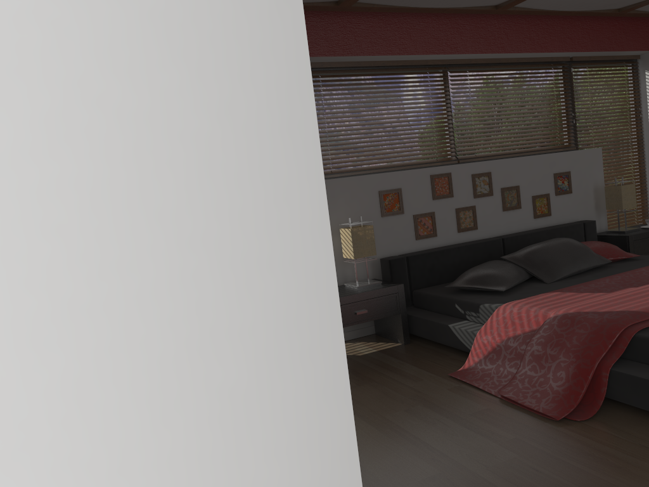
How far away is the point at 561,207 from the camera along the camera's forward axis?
5058 millimetres

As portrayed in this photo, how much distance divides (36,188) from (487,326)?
3.12 meters

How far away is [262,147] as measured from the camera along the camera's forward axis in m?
0.44

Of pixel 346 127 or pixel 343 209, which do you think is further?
pixel 346 127

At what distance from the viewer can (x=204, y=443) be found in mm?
429

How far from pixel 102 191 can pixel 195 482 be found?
23 cm

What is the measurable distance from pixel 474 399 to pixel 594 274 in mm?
1708

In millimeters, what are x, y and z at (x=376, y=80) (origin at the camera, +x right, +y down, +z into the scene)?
(424, -1334, 4612)

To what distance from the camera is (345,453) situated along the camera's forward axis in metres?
0.48

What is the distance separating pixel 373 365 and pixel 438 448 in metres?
1.19

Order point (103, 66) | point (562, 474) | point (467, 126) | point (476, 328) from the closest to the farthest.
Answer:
point (103, 66)
point (562, 474)
point (476, 328)
point (467, 126)

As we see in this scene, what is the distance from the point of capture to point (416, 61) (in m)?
4.67

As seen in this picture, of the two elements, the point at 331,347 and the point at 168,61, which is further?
the point at 331,347

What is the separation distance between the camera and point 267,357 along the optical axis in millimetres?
447

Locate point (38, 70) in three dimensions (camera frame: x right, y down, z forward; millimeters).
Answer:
(-190, -115, 373)

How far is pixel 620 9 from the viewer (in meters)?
4.98

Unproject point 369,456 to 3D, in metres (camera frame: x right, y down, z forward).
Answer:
(0.19, 0.89, 2.36)

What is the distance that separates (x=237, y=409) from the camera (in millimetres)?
438

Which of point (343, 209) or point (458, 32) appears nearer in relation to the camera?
point (343, 209)

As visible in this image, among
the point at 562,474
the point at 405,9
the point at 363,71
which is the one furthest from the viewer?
the point at 363,71

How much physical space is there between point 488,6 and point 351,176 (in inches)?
67.0

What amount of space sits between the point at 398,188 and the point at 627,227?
2363 mm

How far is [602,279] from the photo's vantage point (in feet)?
11.7
